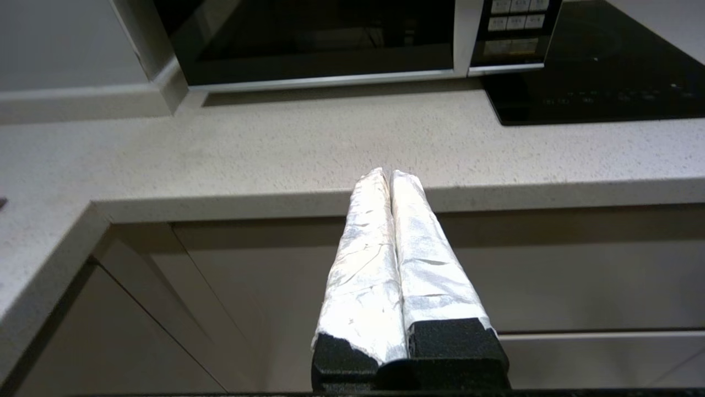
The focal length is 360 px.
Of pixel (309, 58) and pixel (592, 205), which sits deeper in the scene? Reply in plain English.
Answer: I'd go with pixel (309, 58).
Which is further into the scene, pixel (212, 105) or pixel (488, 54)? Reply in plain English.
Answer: Pixel (212, 105) is the farther one.
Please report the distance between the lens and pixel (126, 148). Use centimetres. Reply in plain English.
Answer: 46.7 centimeters, roughly.
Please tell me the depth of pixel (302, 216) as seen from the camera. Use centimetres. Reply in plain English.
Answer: Roughly 40.8 centimeters from the viewpoint.
